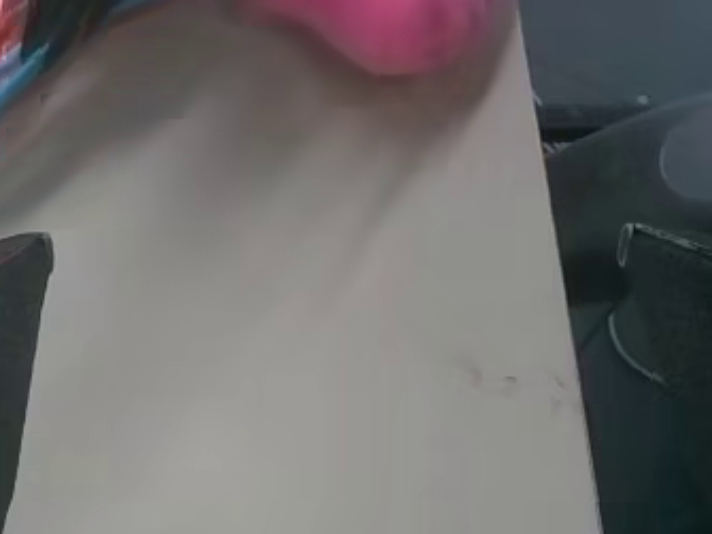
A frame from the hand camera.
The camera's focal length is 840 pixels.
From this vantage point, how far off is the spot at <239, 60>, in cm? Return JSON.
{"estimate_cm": 30.6}
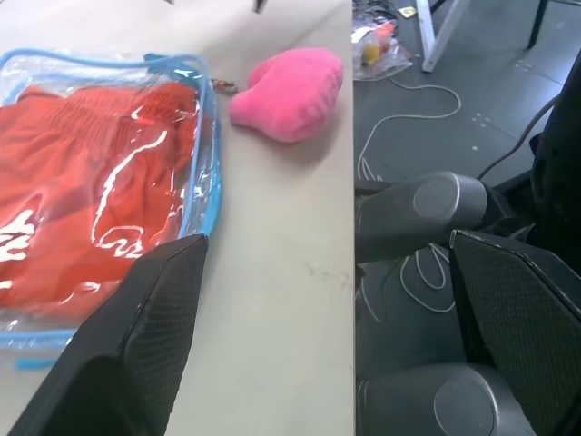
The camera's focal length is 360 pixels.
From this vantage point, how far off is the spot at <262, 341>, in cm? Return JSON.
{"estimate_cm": 23.6}
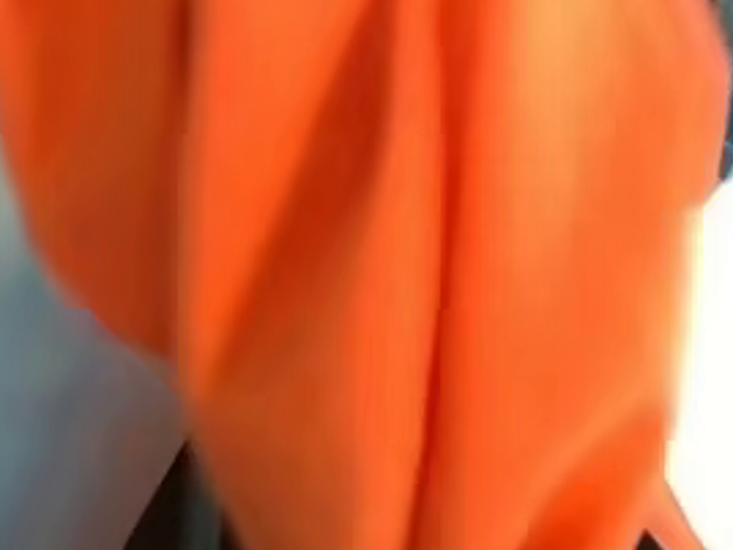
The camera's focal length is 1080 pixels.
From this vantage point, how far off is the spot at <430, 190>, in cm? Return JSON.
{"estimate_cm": 5.9}
